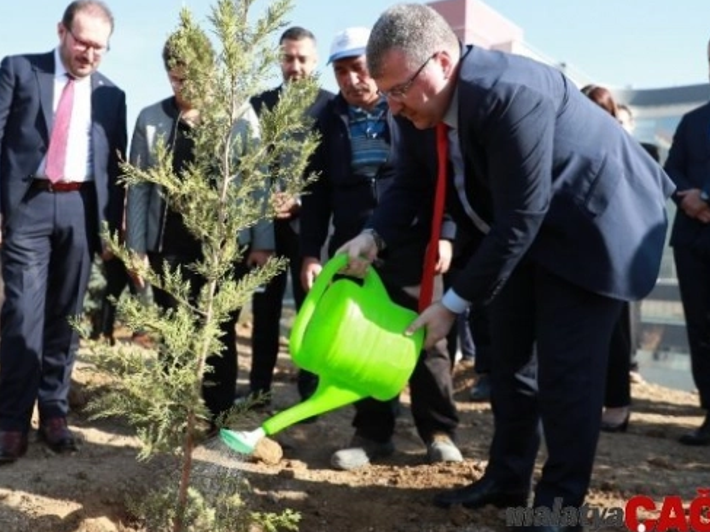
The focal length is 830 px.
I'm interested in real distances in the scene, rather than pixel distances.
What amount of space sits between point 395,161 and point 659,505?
190 centimetres

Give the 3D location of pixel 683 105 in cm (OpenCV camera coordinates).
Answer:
(669, -328, 1753)

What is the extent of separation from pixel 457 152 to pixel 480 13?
17503 millimetres

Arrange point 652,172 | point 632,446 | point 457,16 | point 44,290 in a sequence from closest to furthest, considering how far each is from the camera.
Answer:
point 652,172, point 44,290, point 632,446, point 457,16

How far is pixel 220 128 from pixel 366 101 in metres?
1.36

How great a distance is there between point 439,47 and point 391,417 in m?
2.14

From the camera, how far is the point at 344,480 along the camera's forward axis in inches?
153

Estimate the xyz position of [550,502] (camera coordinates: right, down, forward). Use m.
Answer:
(0.70, 0.85, 3.02)

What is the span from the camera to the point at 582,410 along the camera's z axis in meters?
3.00

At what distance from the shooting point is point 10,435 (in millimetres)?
3853

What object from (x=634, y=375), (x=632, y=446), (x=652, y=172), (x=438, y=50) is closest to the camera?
(x=438, y=50)

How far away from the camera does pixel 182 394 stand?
9.48ft

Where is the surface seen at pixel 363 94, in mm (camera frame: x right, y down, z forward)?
(42, -859, 4179)

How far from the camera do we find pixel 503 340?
342 centimetres

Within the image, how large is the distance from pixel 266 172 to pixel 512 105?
0.96 m

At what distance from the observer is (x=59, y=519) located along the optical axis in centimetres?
315

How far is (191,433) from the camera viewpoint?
2930 mm

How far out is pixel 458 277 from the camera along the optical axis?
287 centimetres

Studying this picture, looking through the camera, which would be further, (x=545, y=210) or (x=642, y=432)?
(x=642, y=432)

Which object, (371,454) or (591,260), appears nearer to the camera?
(591,260)

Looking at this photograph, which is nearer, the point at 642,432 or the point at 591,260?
the point at 591,260

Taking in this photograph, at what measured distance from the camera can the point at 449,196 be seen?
3332mm

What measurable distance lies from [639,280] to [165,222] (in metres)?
2.41
